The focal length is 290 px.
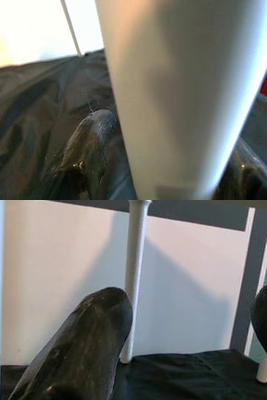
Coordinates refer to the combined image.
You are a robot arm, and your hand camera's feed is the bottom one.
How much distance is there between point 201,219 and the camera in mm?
791

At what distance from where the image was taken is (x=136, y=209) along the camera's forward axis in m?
0.541

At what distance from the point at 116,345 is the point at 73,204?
0.620 metres

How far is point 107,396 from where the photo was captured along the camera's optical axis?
0.081 meters

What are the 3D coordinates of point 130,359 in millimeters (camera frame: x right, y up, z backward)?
(-6, -150, -753)

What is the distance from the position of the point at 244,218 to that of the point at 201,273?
217mm

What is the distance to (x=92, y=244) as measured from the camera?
2.289 feet

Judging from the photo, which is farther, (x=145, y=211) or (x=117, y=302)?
(x=145, y=211)

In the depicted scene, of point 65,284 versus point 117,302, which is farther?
point 65,284

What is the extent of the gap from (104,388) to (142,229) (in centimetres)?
51.5

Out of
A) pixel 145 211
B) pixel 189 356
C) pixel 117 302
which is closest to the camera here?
pixel 117 302

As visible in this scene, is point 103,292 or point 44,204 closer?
point 103,292

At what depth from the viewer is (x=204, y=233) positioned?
804 mm

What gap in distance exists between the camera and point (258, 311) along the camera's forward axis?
3.71 inches

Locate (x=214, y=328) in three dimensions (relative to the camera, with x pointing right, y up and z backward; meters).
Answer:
(0.250, -0.089, -0.887)

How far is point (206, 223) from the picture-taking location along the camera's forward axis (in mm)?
798

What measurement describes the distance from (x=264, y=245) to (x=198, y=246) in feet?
0.816

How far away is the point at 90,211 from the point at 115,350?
24.86 inches

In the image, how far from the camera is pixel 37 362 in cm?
6.7

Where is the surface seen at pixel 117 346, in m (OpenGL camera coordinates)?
(-0.004, -0.013, -0.087)

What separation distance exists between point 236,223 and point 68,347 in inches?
33.86

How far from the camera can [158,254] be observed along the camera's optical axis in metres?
0.769

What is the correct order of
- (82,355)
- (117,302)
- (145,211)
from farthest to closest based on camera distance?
(145,211), (117,302), (82,355)
